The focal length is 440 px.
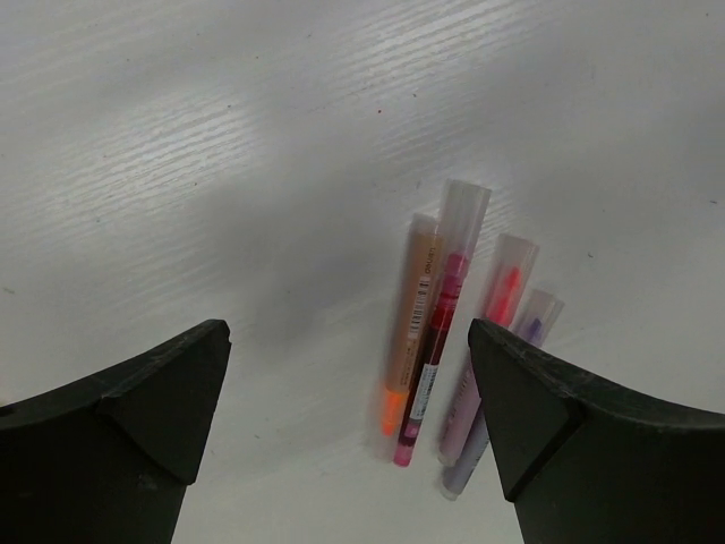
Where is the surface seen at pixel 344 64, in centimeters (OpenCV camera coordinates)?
(-0.8, -8.1, 16.6)

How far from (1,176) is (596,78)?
23.4cm

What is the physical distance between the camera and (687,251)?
0.214m

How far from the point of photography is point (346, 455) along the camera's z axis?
0.223m

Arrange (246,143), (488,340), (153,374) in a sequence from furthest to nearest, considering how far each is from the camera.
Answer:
(246,143) → (488,340) → (153,374)

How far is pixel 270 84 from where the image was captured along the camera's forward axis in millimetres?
164

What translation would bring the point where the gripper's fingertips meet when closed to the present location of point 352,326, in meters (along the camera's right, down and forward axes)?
(0.000, 0.006, 0.051)

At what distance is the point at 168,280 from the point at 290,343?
0.190 feet

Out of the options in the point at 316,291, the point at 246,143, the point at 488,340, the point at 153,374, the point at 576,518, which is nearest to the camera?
the point at 576,518

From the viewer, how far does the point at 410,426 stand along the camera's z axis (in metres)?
0.216

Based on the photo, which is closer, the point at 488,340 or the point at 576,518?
the point at 576,518

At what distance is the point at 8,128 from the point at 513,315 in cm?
21.6

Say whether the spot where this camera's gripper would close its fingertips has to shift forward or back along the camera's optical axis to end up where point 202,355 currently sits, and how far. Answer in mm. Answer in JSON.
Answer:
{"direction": "back", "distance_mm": 24}

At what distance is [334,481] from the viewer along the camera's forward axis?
0.744 feet

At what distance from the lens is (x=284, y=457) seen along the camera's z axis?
8.56 inches

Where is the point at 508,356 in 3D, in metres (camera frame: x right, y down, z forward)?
(0.035, 0.019, 0.109)

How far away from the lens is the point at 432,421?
0.224 m

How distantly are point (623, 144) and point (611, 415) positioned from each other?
0.545 feet

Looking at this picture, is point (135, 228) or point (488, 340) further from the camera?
point (135, 228)

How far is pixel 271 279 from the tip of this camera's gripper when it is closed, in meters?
0.054

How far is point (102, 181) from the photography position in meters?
0.166

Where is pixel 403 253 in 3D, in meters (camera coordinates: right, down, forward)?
(0.017, -0.011, 0.193)

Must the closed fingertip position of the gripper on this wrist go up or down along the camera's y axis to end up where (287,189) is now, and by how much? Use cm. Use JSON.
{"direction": "up", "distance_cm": 5.2}

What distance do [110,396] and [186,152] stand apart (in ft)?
0.366

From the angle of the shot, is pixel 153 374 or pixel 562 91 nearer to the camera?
pixel 153 374

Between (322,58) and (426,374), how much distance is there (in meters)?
0.142

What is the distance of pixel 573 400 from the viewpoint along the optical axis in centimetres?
7.8
